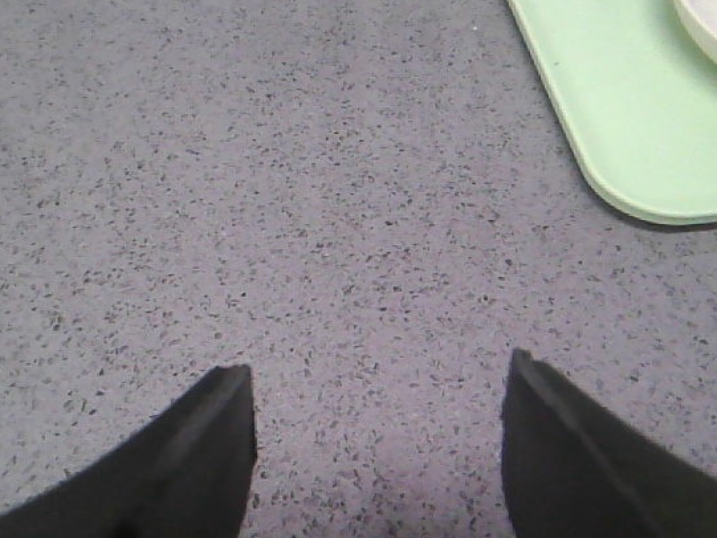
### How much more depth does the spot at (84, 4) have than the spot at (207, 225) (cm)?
9cm

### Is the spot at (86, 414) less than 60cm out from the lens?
Yes

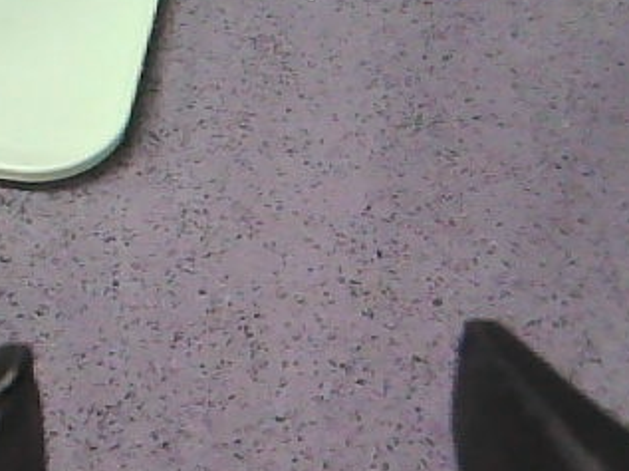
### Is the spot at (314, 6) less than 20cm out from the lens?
No

